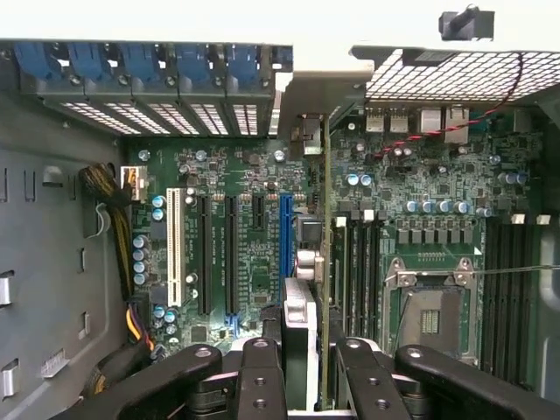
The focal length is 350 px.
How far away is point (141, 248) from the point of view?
0.833 ft

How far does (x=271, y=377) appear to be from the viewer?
0.287 ft

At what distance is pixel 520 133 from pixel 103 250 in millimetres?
323

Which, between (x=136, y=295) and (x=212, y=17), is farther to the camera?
(x=136, y=295)

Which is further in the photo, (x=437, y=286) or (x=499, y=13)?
(x=437, y=286)

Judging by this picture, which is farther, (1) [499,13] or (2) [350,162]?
(2) [350,162]

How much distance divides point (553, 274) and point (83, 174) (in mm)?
343

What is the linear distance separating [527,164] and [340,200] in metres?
0.154

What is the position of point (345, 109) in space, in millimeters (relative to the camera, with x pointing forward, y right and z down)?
(175, 34, -53)

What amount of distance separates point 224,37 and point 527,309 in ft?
1.000

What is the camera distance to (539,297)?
0.278 meters

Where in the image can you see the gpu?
(325,262)

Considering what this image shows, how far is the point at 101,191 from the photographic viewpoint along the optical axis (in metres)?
0.187

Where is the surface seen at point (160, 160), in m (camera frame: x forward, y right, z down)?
(0.256, -0.088, -0.040)

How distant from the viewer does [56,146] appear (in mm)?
174

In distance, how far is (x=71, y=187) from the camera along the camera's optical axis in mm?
189

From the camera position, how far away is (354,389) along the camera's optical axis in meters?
0.081

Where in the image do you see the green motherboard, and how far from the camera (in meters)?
(237, 175), 0.260 meters

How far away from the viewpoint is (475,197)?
0.271 metres
